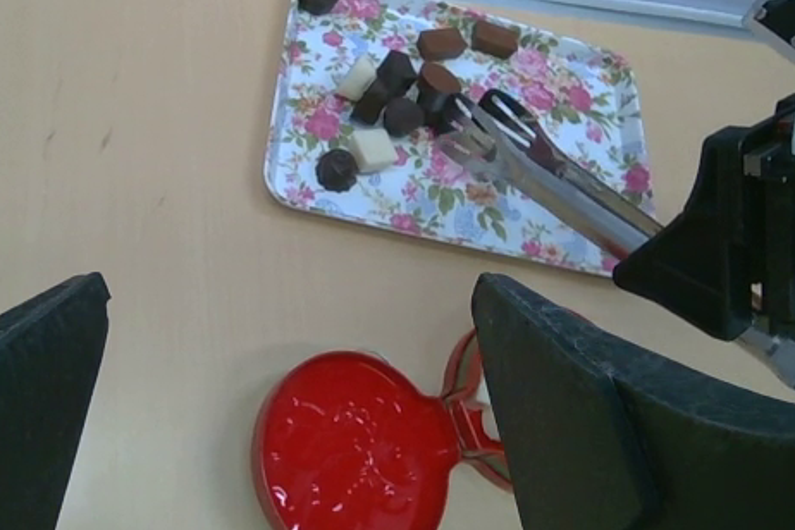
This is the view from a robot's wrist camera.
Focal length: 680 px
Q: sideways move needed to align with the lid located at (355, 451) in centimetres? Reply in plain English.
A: About 2.7 centimetres to the right.
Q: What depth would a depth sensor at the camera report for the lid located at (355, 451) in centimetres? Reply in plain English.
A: The camera is 35.4 centimetres from the lid located at (355, 451).
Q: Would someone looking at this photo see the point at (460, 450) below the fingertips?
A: Yes.
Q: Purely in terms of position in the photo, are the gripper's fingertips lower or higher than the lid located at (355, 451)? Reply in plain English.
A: The gripper's fingertips are higher in the photo.
